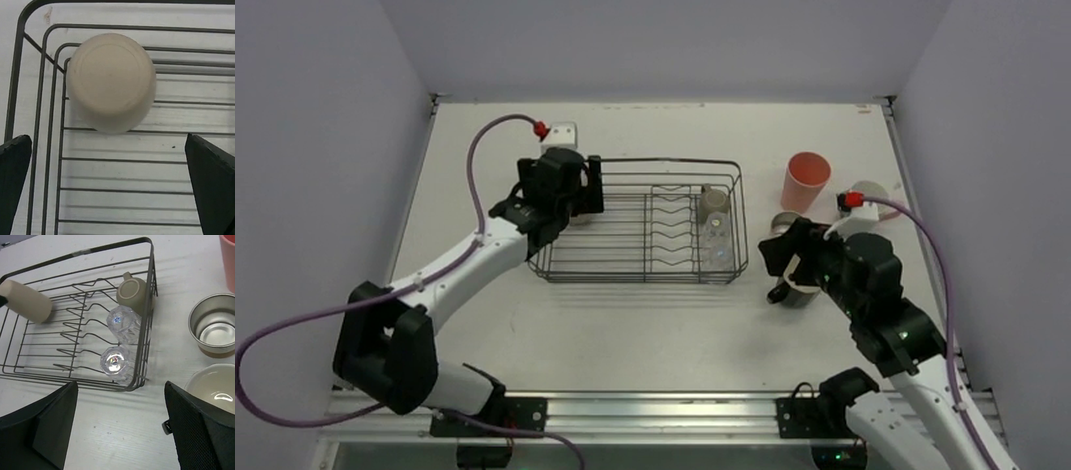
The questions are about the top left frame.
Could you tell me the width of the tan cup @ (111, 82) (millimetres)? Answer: Close to 57 mm.
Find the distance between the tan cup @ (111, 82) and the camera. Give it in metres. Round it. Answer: 0.17 m from the camera.
